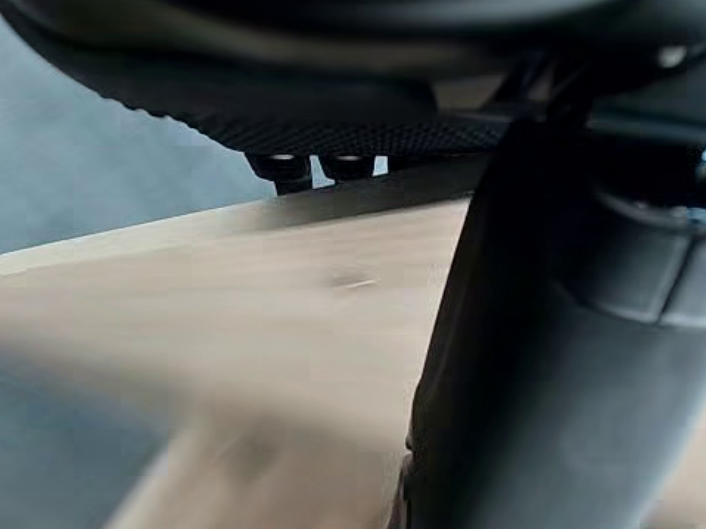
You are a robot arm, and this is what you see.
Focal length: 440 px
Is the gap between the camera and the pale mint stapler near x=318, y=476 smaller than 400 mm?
no pale mint stapler visible
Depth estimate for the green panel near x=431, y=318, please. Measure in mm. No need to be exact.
can't see any green panel
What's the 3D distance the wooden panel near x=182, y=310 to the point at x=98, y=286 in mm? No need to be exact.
35 mm
